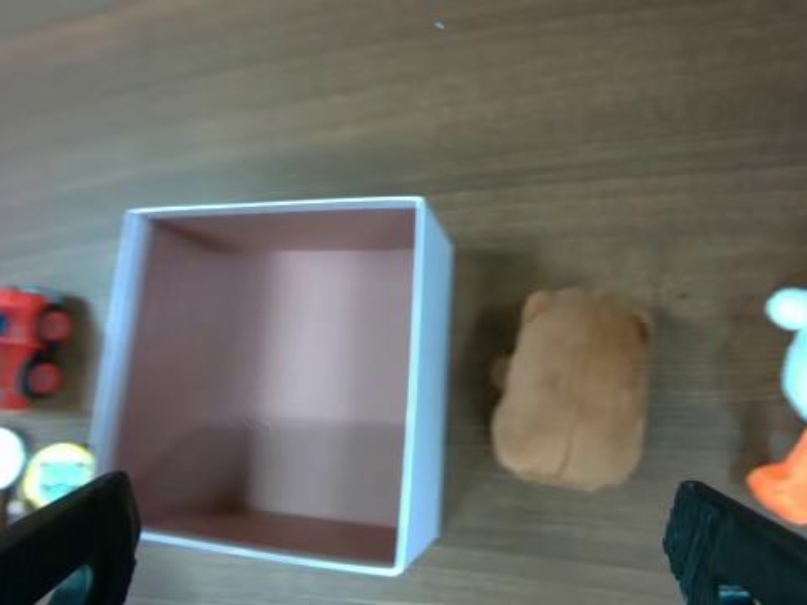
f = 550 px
In the OpenGL convention, where the camera looks down the negative z axis, which object has the more negative z value, the tan plush toy or the red toy truck?
the red toy truck
A curtain drawn sideways across the camera's view hides the tan plush toy sooner than the red toy truck. Was it drawn from the left or right?
right
In a mirror-image copy of this picture, where would the tan plush toy be relative to the red toy truck: right or left?
left
